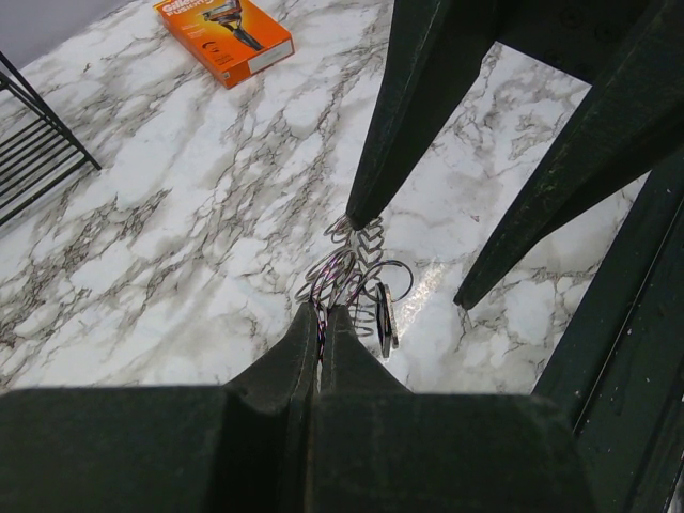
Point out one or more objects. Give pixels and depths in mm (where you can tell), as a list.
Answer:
- keyring [398,264]
- tabletop [160,214]: 410 mm

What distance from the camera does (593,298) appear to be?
33.7 centimetres

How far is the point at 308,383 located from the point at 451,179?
356mm

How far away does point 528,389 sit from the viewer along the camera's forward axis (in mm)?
306

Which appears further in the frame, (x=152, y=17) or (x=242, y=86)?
(x=152, y=17)

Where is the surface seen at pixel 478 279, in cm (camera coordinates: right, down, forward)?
(3.3, 0.4, 10.3)

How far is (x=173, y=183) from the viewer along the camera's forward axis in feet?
1.403

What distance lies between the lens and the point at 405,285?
13.92 inches

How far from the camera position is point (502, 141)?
1.382ft

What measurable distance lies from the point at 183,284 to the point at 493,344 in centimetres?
26.6

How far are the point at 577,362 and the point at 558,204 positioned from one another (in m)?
0.276

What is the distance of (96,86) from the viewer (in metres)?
0.513

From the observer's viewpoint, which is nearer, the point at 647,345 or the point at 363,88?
the point at 647,345

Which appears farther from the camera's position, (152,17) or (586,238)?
(152,17)

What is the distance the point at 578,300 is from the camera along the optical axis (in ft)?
1.102

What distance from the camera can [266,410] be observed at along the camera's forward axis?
0.042 meters

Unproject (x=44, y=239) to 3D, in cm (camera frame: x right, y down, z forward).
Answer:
(-29.4, -2.1, 40.5)

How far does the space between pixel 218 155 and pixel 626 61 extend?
1.369 feet
